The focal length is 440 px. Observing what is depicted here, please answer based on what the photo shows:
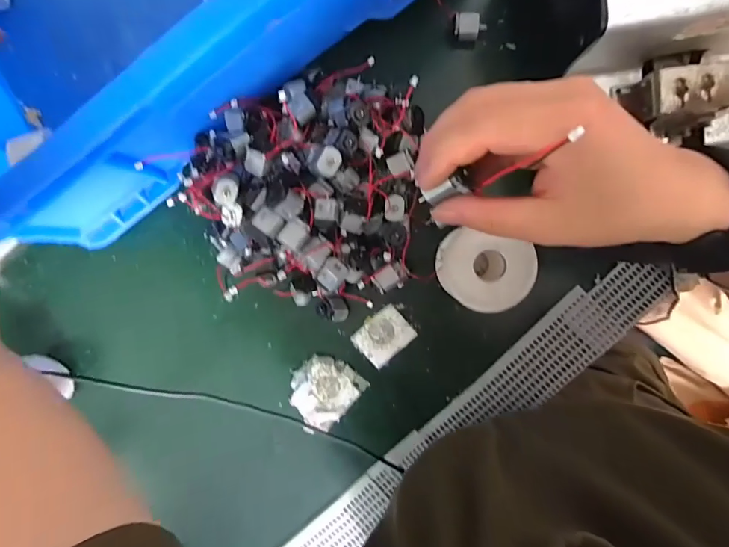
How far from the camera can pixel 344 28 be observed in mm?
328

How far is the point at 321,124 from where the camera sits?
1.112 feet

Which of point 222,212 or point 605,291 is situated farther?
point 605,291

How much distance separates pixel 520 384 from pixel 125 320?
13.77 inches

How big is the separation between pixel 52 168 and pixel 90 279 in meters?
0.166

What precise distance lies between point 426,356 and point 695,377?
0.883 metres

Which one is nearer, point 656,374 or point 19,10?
point 19,10

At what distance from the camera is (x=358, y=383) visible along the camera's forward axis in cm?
38.2

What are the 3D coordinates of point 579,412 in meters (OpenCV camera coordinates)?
(0.144, 0.093, 0.292)

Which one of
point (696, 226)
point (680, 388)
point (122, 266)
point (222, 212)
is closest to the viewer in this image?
point (696, 226)

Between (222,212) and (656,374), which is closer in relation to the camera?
(222,212)

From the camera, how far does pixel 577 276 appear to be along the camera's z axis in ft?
1.179

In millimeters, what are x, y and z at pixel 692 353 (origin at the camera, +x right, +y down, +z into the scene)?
(698, 169, 930)

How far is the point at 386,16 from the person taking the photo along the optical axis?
325 mm

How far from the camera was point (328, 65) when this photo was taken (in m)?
0.393

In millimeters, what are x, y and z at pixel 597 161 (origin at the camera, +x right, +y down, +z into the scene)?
(90, -43, 169)

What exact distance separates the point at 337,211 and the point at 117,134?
0.144 metres

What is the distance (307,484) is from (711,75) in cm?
41.2

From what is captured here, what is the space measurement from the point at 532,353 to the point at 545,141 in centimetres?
24.6

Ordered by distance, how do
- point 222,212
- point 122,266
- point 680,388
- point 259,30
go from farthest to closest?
point 680,388 > point 122,266 > point 222,212 > point 259,30

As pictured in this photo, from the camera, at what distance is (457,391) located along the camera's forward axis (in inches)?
14.76

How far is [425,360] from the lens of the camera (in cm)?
37.7

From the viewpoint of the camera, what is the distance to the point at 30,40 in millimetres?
383
